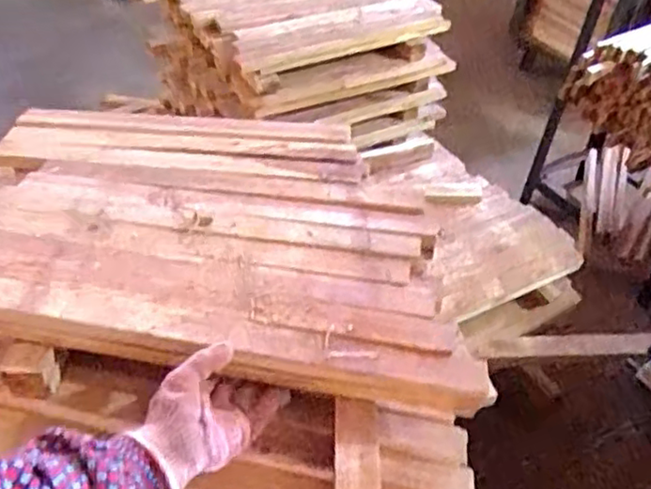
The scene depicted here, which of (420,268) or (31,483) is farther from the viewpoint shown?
(420,268)

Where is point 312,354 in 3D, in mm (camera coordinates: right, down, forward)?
(-13, 104, 615)

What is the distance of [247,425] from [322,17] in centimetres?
99.3

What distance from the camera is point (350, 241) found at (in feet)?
2.444

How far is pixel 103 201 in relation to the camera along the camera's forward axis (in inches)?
30.29

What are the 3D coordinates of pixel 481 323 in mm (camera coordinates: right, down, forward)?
(313, 159, 1302)

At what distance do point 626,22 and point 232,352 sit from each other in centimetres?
183.3

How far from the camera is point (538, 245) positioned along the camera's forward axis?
138.0cm

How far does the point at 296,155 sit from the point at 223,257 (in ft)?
0.767

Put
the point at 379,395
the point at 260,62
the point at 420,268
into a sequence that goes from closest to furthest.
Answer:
the point at 379,395, the point at 420,268, the point at 260,62

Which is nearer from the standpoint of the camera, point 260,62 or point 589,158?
point 260,62

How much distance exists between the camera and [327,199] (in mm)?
795

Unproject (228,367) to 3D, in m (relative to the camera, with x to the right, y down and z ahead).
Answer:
(-0.092, 0.116, 0.613)

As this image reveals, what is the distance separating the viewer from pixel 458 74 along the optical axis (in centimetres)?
275.6

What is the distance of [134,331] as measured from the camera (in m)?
0.612

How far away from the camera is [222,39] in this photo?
4.452 feet

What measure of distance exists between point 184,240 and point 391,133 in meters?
0.910

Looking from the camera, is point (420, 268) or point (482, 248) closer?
point (420, 268)

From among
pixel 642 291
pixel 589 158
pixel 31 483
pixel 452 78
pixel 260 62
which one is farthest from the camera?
pixel 452 78

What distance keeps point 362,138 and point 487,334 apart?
20.94 inches

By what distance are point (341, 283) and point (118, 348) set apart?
235mm

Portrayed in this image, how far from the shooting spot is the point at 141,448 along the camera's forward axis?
1.675 ft

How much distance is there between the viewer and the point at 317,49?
1318 millimetres
